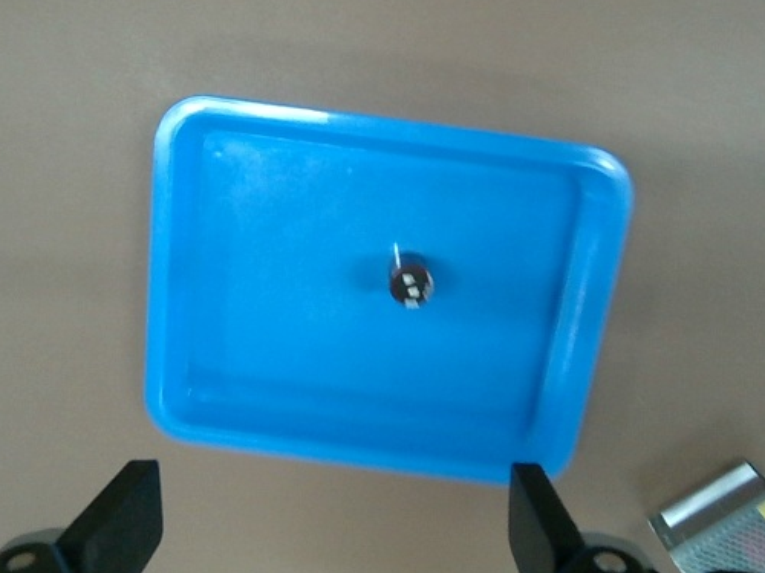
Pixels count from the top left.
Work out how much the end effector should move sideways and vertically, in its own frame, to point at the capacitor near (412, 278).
right 3.8 cm / up 3.5 cm
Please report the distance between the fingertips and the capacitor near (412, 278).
25.5 cm
